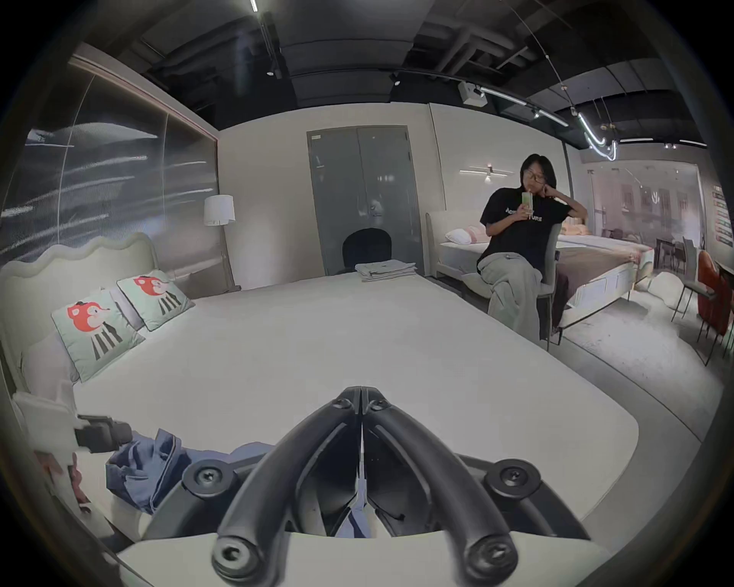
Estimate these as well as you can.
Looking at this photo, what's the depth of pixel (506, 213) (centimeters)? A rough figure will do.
about 107 centimeters

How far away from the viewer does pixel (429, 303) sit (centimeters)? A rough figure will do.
about 73 centimeters

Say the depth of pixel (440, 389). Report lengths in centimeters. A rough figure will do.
about 34 centimeters

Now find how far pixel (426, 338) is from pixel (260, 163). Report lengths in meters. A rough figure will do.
about 3.21 meters

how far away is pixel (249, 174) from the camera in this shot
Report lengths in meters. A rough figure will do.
about 2.48 meters

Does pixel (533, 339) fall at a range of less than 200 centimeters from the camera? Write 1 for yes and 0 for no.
1

